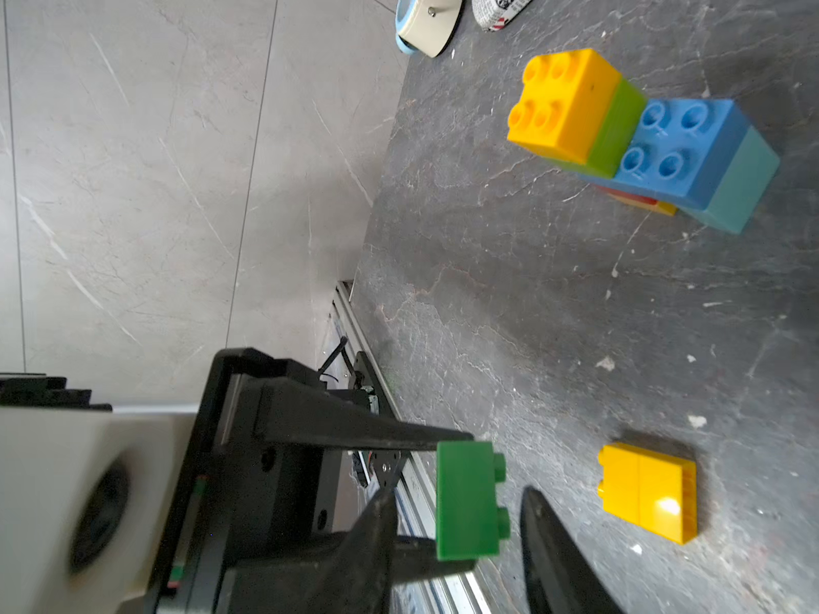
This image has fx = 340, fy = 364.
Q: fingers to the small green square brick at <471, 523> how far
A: Looks like 21 millimetres.
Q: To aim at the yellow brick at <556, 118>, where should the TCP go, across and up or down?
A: Shift 35 millimetres to the right and 90 millimetres up.
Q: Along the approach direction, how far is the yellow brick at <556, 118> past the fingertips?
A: 83 millimetres.
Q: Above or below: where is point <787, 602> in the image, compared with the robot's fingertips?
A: In the image, point <787, 602> is below the robot's fingertips.
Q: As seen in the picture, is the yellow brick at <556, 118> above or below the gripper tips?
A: In the picture, the yellow brick at <556, 118> is above the gripper tips.
